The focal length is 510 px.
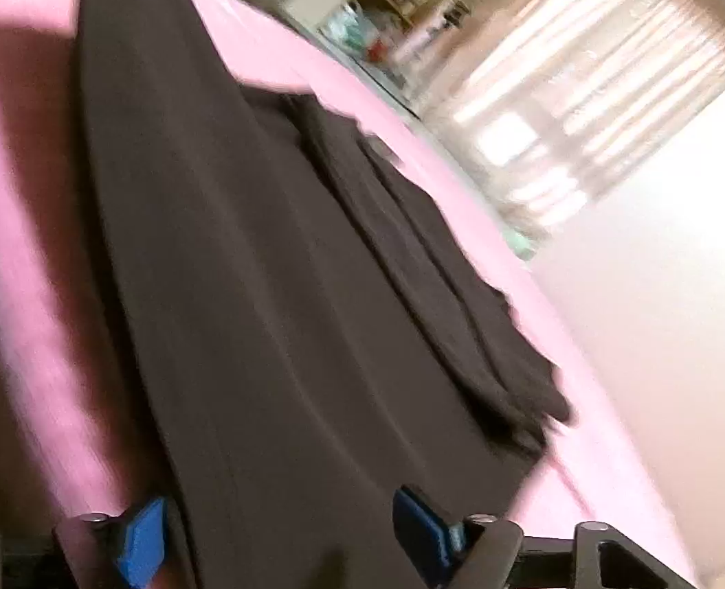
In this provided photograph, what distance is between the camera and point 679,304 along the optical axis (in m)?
1.226

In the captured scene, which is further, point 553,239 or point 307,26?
point 307,26

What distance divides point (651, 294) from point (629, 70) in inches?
47.57

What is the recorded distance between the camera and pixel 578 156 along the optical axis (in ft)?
6.497

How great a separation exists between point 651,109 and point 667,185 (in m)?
0.846

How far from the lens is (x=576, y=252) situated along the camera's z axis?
137.5 centimetres

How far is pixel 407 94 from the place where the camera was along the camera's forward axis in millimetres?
2202

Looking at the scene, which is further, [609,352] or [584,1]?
[584,1]

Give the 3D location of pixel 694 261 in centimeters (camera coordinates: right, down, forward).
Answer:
(92.1, -12.5, 120.8)

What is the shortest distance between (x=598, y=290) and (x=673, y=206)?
0.338m

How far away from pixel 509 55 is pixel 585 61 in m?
0.348

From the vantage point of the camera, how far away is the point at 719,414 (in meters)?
1.150

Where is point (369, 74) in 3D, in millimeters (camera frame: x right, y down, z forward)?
(52, -933, 2034)

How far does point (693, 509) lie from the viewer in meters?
1.157

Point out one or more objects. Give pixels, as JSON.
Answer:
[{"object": "pink bed", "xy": [0, 184]}, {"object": "garment", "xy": [261, 281]}]

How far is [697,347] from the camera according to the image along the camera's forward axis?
3.927 ft

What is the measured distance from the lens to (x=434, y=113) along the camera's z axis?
7.342ft
